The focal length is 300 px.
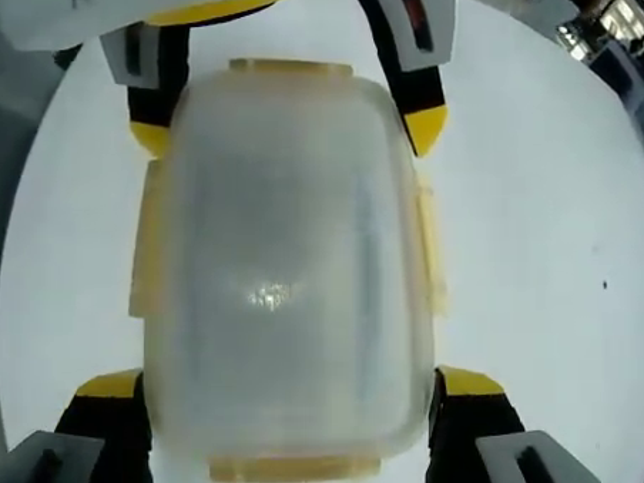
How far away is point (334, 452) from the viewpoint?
0.088 metres

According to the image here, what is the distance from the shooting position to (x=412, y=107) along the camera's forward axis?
0.363 ft

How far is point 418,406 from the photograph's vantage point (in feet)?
0.322

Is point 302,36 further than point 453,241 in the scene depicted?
Yes

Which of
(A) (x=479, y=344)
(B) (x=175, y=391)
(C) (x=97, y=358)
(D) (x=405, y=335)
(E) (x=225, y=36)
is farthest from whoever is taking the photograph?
(E) (x=225, y=36)

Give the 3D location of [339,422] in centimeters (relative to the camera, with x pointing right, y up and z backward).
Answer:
(0.8, -6.3, -9.1)

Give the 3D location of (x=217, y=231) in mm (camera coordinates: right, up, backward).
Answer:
(-37, 3, -102)

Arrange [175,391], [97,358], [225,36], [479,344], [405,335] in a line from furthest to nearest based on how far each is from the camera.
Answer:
[225,36]
[479,344]
[97,358]
[405,335]
[175,391]

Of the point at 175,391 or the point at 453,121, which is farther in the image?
the point at 453,121

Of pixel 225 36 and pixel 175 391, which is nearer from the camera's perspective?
pixel 175 391

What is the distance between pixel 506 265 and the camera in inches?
8.19

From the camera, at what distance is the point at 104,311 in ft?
0.482

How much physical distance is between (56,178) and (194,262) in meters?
0.174

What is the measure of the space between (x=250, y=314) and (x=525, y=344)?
0.222m

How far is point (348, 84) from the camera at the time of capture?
126 mm

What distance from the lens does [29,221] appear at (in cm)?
14.5

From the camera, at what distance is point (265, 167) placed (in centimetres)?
11.1

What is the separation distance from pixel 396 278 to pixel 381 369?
33mm

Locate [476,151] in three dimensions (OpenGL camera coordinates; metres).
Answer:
(0.138, 0.076, -0.233)

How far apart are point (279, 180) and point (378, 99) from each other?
0.062 meters

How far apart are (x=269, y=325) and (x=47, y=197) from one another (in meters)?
0.202

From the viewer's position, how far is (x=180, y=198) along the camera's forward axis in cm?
10.2

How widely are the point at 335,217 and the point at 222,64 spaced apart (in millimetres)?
188
